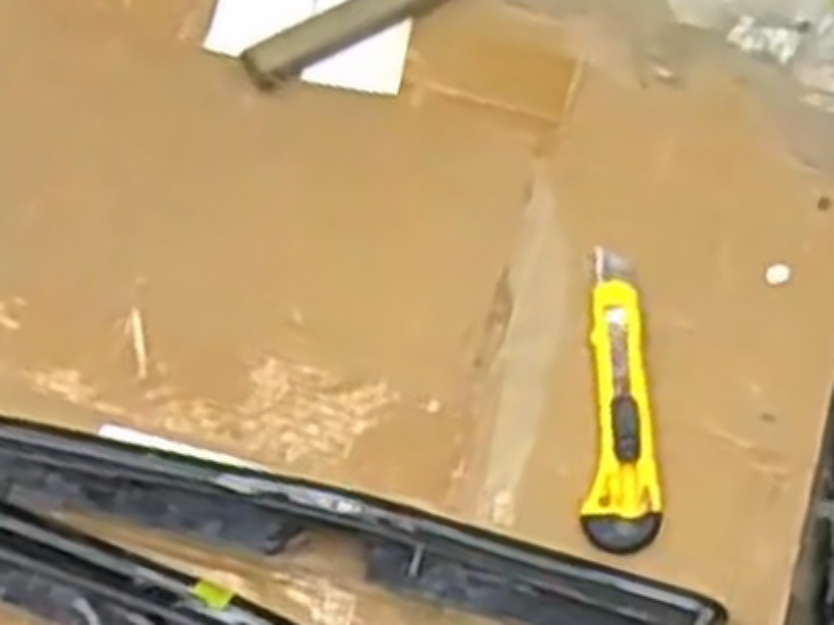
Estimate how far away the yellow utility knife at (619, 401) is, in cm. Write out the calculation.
Edges: (627, 270), (614, 553)
Actual size parallel to the image plane: about 14.7 cm
Size in pixels = sqrt((627 - 614)^2 + (553 - 270)^2) = 283 px
Focal length: about 1540 px
Distance from the camera = focal length * actual size / size in pixels = 1540 * 14.7 / 283 = 80.0 cm
